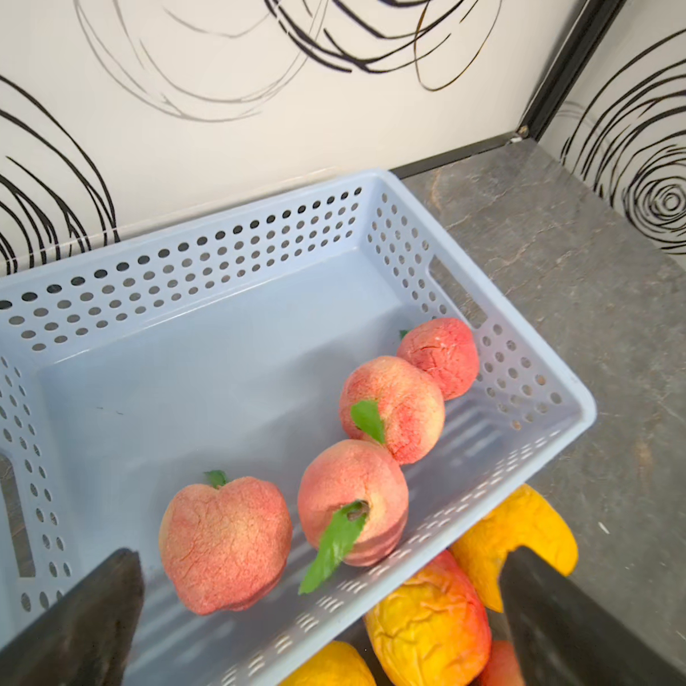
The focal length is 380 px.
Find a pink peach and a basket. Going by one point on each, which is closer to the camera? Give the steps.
Pink peach: at (226, 541), depth ≈ 20.4 cm
Basket: at (154, 243), depth ≈ 27.4 cm
Comparison: 20.4 < 27.4
Answer: pink peach
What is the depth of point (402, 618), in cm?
19.9
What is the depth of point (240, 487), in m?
0.22
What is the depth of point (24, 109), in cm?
27.7
